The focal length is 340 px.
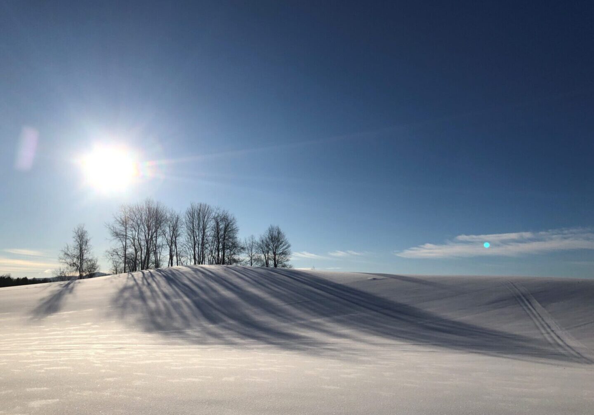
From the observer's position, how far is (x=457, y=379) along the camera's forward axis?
6348 millimetres

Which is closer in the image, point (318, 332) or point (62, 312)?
point (318, 332)

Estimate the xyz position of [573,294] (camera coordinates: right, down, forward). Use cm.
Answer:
(1744, 546, 2139)

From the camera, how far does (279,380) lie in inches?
229

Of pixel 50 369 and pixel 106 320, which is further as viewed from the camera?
pixel 106 320

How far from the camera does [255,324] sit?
62.2 ft

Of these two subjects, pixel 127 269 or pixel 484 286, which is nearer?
pixel 484 286

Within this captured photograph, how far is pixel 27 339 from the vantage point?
50.3 ft

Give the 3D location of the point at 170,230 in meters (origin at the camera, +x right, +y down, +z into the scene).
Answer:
(-21.44, 3.99, 57.50)

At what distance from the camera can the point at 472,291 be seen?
2388 cm

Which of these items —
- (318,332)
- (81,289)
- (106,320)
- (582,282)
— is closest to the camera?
(318,332)

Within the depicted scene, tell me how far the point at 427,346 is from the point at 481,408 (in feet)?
33.0

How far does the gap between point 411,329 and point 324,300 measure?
7.34 metres

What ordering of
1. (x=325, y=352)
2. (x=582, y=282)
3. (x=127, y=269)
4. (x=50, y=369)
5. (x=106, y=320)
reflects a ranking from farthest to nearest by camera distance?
(x=127, y=269) → (x=582, y=282) → (x=106, y=320) → (x=325, y=352) → (x=50, y=369)

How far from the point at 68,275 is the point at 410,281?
56.0m

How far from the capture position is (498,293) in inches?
901

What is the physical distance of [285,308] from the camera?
71.6 feet

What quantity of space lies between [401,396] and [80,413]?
408cm

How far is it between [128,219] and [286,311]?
40.4 meters

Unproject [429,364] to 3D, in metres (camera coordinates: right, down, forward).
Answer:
(3.41, 4.05, 8.74)

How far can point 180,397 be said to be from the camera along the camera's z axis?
4461 mm

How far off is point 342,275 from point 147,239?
3447 cm

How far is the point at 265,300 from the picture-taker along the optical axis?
23.8m
